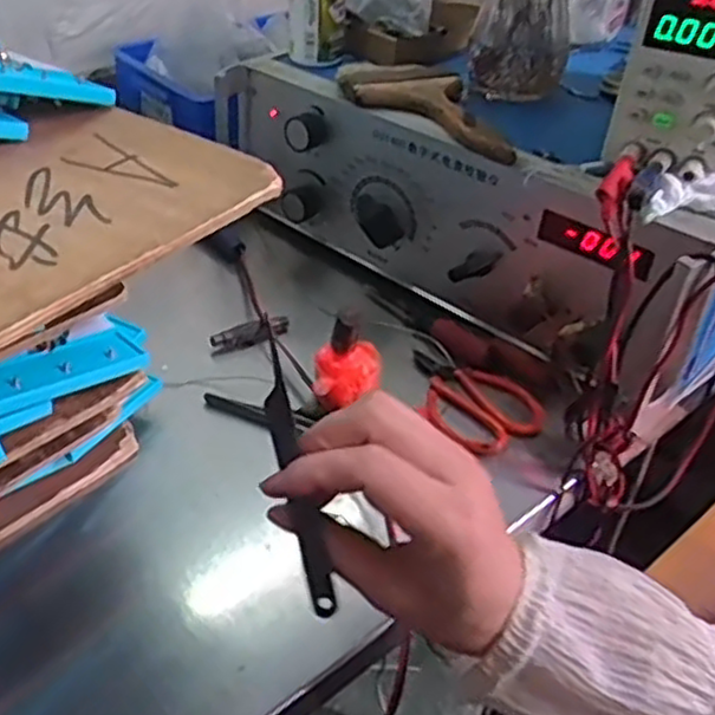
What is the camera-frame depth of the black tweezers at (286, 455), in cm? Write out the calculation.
Edge pixels: (269, 337), (336, 610)
True size across the view ≈ 12.0 cm
Apparent size = √((336 - 269)² + (610 - 337)²) = 281 px
Focal length ≈ 810 px
Depth = focal length × true size / apparent size = 810 × 12.0 / 281 = 34.6 cm
